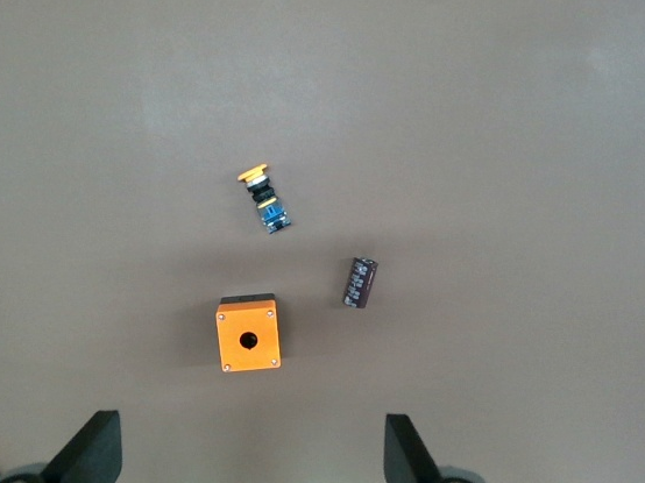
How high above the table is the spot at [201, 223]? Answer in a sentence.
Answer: Its height is 0 millimeters.
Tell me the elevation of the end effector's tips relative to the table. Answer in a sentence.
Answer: The drop is 426 millimeters.
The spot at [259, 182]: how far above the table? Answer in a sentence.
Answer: Its height is 29 millimeters.
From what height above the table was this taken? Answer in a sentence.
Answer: The camera is at 574 millimeters.
